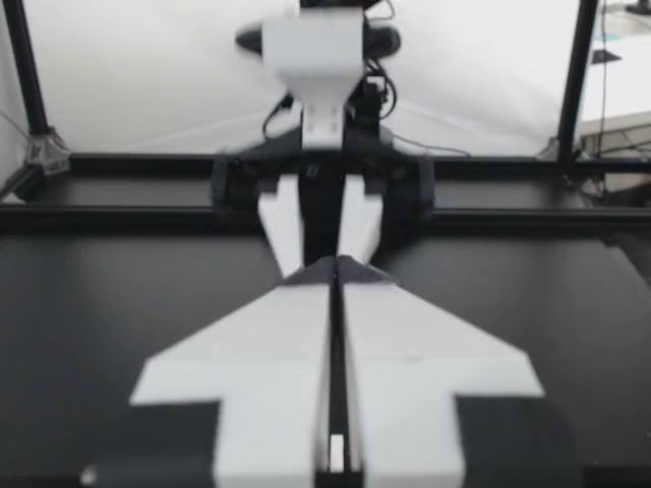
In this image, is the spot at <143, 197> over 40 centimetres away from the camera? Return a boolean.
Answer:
true
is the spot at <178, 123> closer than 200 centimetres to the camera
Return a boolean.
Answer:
true
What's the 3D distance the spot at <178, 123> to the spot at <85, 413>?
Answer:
Around 57.6 centimetres, point to point.
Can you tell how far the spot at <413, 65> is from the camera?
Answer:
Maybe 95.6 centimetres.
